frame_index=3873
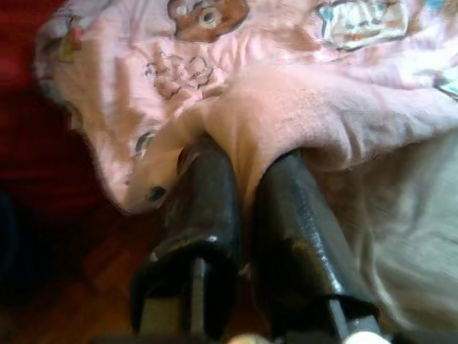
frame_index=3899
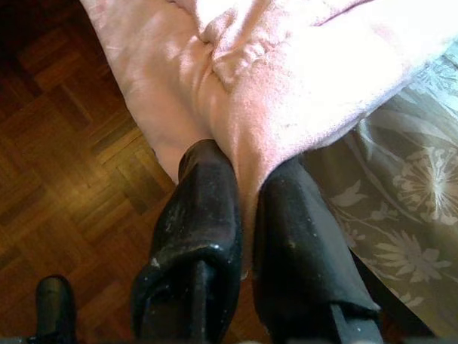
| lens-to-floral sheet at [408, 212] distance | 0.257 metres |
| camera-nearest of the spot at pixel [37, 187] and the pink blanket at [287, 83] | the pink blanket at [287, 83] |
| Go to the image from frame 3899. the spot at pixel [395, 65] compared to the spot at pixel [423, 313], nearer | the spot at pixel [395, 65] |
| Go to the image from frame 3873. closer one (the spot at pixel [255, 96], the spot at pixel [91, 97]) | the spot at pixel [255, 96] |
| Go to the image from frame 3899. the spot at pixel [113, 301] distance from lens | 0.628 metres |
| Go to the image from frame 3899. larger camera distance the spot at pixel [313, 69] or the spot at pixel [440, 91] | the spot at pixel [440, 91] |
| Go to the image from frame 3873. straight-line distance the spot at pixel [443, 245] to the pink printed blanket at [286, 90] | 0.290 metres |
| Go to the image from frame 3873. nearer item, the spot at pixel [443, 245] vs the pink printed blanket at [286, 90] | the pink printed blanket at [286, 90] |
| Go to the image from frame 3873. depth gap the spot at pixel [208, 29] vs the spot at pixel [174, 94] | 0.067 metres |
